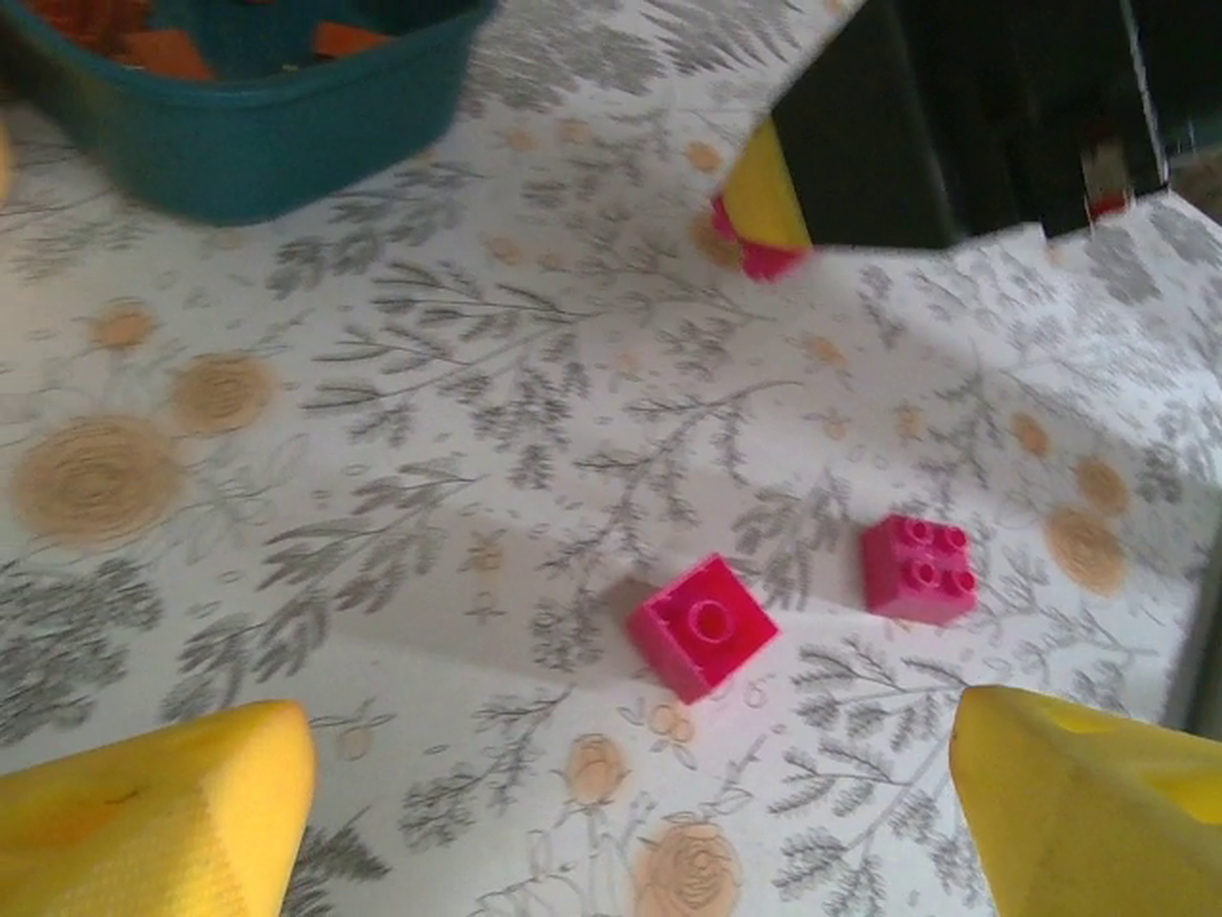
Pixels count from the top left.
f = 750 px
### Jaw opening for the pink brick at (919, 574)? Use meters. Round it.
0.04 metres

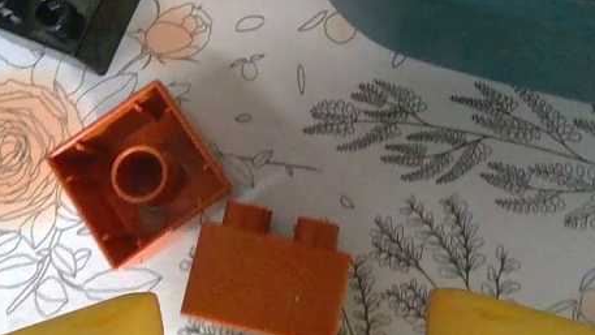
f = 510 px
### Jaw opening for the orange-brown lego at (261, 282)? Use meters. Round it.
0.02 metres

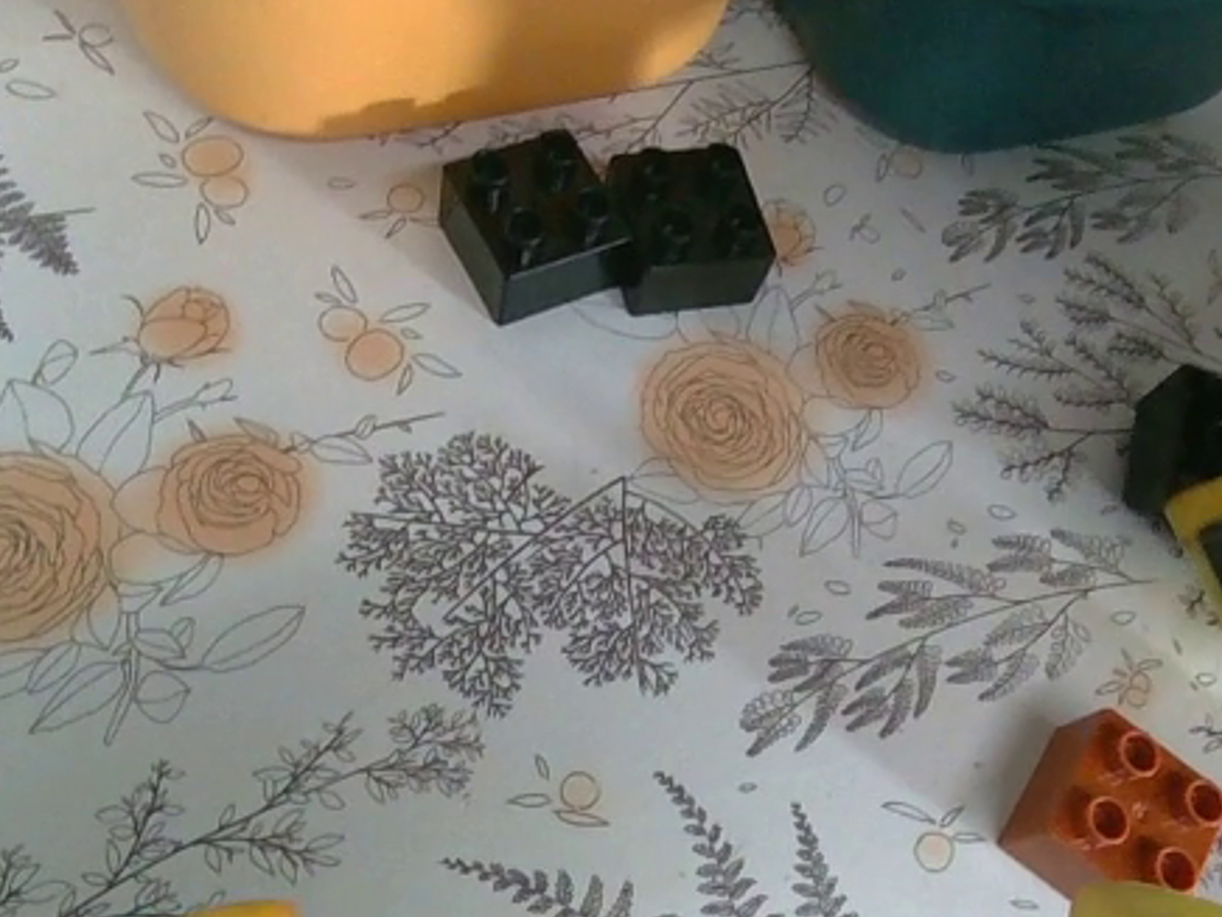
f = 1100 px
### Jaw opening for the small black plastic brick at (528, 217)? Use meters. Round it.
0.04 metres

